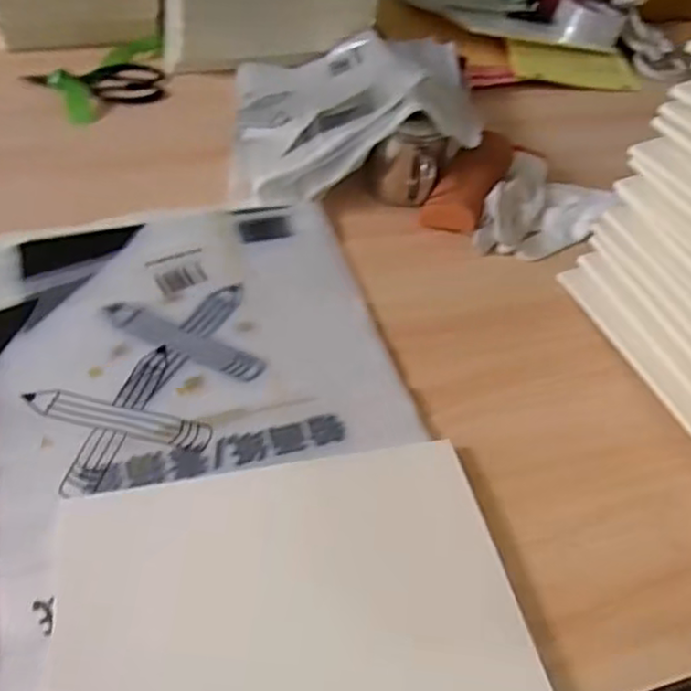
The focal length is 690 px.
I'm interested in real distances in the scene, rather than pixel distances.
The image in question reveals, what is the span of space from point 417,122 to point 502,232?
14.3 centimetres

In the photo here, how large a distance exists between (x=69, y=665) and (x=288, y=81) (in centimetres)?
73.0

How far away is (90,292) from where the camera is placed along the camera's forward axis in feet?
2.050

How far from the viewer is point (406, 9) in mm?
1011

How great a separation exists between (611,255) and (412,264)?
192 mm

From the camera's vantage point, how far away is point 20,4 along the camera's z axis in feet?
2.885

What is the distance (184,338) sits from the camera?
60.2 cm

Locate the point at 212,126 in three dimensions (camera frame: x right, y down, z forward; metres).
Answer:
(-0.163, -0.269, 0.842)

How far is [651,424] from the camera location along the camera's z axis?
22.71 inches

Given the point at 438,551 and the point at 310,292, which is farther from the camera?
the point at 310,292

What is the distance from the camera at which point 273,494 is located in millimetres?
508

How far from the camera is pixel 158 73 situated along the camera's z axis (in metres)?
0.915

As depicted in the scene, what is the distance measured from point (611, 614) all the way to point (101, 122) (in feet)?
2.429

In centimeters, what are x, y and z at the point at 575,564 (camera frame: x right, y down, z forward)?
(16.5, 15.7, 49.2)

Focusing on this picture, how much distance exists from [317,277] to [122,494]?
0.275 metres

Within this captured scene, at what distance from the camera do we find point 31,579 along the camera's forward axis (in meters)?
0.446

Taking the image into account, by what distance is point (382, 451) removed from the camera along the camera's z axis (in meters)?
0.539

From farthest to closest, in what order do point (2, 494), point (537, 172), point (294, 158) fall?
point (537, 172) → point (294, 158) → point (2, 494)

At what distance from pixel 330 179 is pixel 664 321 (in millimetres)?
356

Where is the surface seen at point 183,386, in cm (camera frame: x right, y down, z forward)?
(-13.4, 3.4, 56.5)

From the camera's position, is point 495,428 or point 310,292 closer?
point 495,428

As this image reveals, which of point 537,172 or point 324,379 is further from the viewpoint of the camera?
point 537,172

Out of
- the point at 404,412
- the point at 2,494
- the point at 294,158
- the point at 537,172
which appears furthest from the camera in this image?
the point at 537,172
